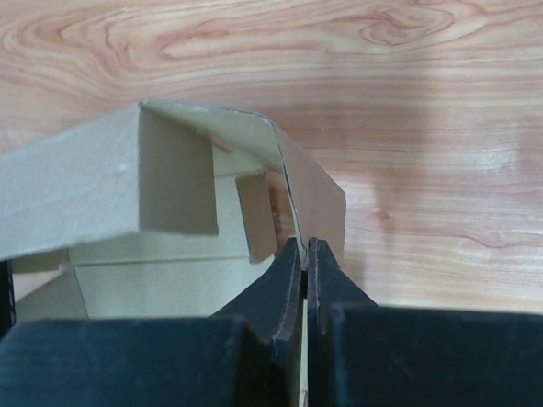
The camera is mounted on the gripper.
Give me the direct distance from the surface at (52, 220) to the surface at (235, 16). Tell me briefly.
Just about 5.8 inches.
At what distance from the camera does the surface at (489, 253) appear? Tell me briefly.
Estimated at 7.8 inches.
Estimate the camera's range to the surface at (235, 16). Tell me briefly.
Close to 9.0 inches.
